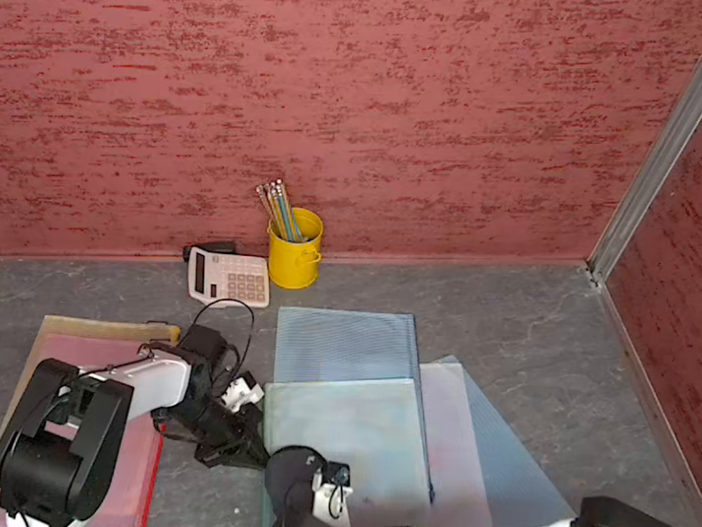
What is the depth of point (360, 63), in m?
0.948
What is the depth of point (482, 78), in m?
0.973
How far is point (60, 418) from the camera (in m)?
0.628
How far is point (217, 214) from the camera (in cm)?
117.7
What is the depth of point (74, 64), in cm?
95.6
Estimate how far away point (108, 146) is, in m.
1.060
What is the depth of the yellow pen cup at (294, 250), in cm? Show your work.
Physical size ~ 14.8 cm
Endpoints: (294, 209), (294, 290)
Size in pixels = 290 - 209 = 81 px
Focal length ~ 650 px
Distance = focal length * physical size / size in pixels = 650 * 14.8 / 81 = 118.8 cm
